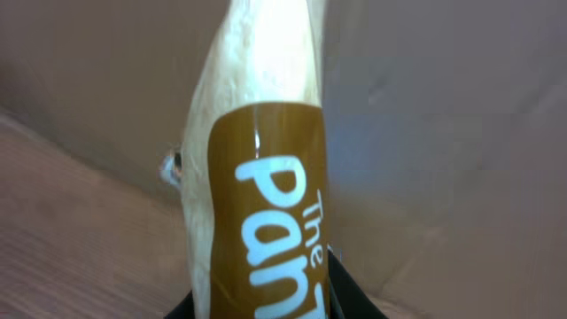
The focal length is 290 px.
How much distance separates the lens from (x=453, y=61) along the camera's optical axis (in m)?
0.20

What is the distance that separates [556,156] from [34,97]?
0.58m

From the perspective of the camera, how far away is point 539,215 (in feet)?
0.77

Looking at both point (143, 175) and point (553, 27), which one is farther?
point (143, 175)

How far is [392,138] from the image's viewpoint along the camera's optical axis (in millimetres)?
245

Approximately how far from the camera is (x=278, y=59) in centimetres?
6.5

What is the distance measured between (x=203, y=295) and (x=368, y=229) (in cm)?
27.0

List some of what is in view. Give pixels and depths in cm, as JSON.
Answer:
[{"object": "packet", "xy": [265, 177], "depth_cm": 6.1}]

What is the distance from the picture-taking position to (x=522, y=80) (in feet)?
0.63

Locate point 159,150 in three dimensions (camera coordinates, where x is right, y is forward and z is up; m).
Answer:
(-0.152, 0.357, 0.010)

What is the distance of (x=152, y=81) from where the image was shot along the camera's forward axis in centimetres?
30.5

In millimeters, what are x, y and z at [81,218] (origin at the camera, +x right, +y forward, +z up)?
(-225, 321, -68)

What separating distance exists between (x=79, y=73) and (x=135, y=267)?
236 millimetres

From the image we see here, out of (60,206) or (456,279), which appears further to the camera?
(60,206)

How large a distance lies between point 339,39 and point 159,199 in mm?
288

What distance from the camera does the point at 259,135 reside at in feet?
0.20

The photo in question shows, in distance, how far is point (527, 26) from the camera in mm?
177

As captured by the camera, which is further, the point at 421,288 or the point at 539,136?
the point at 421,288
